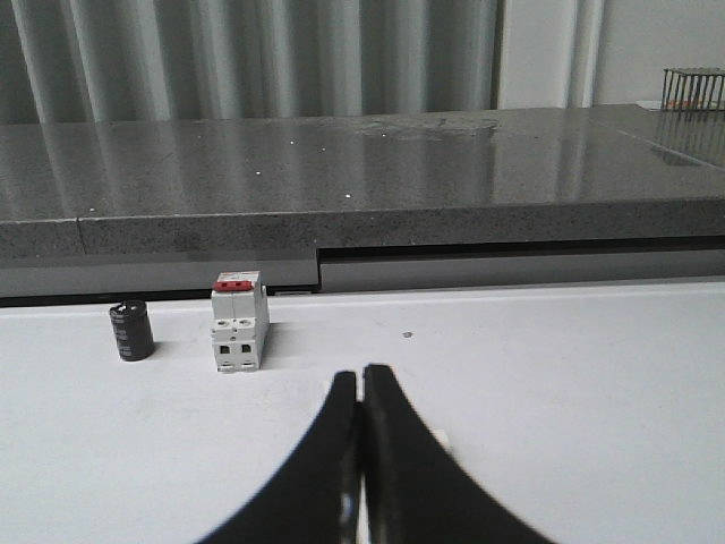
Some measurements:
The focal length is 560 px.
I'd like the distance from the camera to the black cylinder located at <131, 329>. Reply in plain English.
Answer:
Depth: 47.4 cm.
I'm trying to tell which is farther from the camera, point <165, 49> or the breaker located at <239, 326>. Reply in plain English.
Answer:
Point <165, 49> is the farther one.
